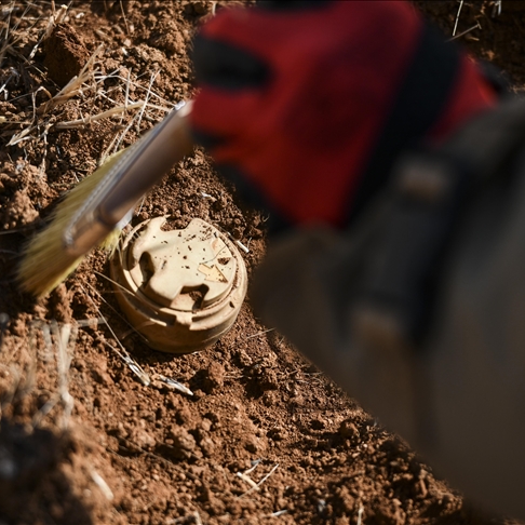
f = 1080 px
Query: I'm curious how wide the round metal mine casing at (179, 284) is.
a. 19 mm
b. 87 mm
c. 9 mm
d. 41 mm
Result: b
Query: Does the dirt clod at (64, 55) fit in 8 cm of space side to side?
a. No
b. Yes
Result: b
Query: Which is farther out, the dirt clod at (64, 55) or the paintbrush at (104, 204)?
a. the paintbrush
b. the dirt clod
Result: b
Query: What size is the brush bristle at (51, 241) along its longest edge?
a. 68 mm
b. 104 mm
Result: b
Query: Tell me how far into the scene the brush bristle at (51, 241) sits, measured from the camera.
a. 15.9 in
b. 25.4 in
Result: b
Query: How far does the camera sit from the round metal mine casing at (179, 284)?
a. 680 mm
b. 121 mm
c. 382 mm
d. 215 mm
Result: a
